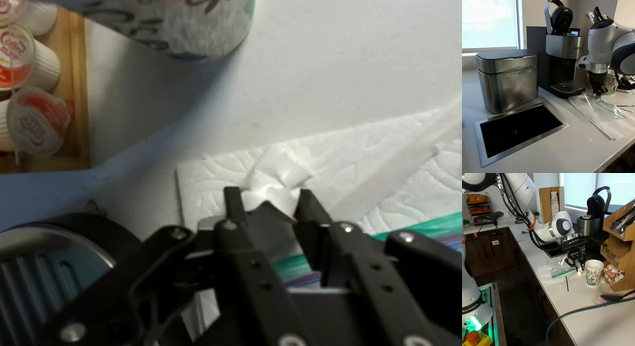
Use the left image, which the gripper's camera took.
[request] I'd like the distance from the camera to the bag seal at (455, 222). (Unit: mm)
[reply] ~167 millimeters
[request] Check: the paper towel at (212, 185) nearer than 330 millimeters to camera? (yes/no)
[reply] yes
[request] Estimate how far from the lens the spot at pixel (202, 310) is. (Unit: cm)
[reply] ~19.0 centimeters
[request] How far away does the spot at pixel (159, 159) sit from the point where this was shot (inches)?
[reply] ~7.7 inches
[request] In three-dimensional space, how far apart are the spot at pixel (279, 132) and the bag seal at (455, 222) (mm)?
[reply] ~89 millimeters
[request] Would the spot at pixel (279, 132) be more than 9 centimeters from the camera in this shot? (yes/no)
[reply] yes
